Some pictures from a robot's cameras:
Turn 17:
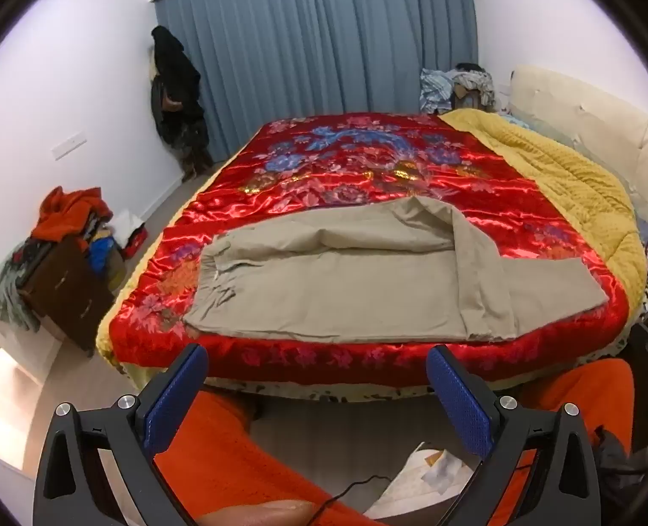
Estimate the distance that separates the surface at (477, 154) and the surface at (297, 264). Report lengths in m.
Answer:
0.92 m
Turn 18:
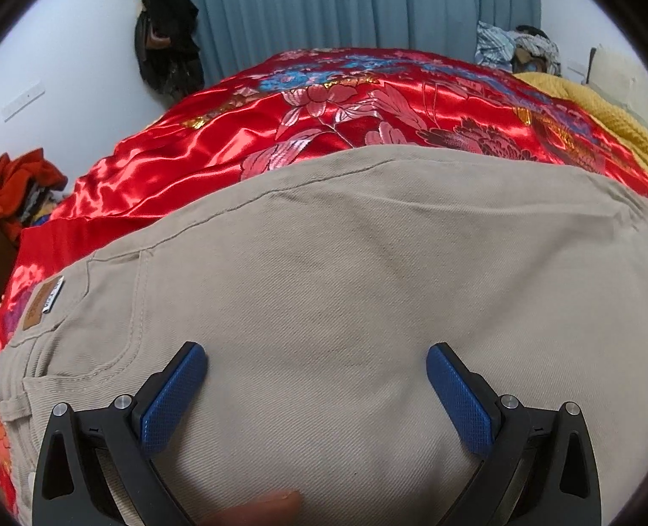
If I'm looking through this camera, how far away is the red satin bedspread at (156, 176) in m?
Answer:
0.18 m
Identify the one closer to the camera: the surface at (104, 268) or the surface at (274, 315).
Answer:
The surface at (274, 315)
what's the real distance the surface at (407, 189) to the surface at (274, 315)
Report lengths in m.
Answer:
0.09 m
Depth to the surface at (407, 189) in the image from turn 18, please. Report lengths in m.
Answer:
0.12 m
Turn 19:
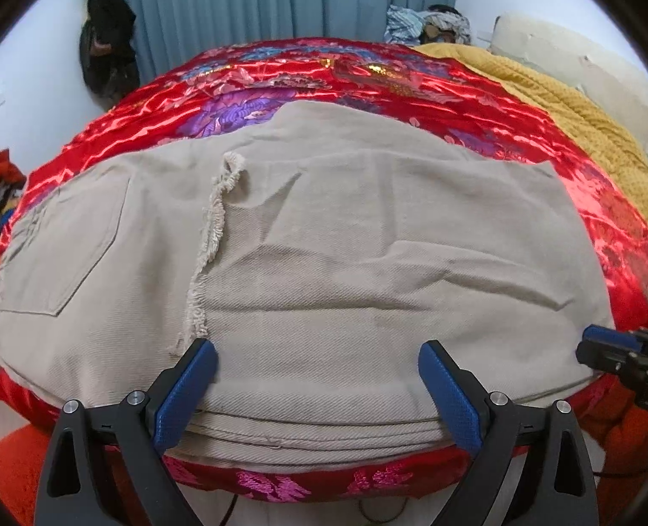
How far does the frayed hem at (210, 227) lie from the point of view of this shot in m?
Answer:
0.14 m
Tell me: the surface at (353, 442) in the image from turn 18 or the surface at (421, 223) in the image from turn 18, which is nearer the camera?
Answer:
The surface at (353, 442) in the image from turn 18
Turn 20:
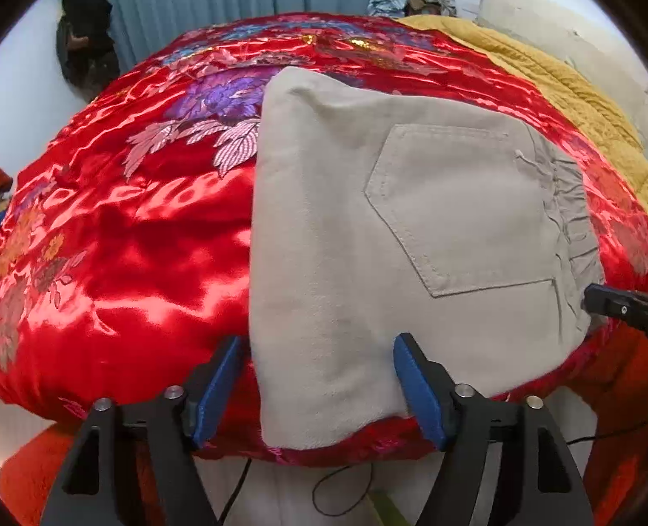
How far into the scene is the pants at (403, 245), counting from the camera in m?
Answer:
0.13 m
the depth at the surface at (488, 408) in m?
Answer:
0.06 m
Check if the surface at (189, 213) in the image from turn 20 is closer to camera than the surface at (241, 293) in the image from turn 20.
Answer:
No
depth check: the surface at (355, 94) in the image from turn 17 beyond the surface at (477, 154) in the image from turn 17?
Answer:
Yes
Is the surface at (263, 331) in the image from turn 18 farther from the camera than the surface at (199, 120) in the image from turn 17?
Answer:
No
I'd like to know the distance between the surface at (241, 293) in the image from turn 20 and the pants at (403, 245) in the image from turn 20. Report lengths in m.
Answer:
0.09 m
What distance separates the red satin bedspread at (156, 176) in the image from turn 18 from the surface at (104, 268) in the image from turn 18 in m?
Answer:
0.10 m
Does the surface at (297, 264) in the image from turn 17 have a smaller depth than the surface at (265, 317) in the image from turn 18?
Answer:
No
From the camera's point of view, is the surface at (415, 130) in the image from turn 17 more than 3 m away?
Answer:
No
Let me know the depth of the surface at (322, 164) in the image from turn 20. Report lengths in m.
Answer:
0.14 m
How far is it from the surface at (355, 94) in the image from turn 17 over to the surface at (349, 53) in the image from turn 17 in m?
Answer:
0.43 m
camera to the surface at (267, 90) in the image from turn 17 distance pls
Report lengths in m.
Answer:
2.12 m
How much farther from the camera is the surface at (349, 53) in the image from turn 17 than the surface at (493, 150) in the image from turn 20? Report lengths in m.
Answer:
1.68 m
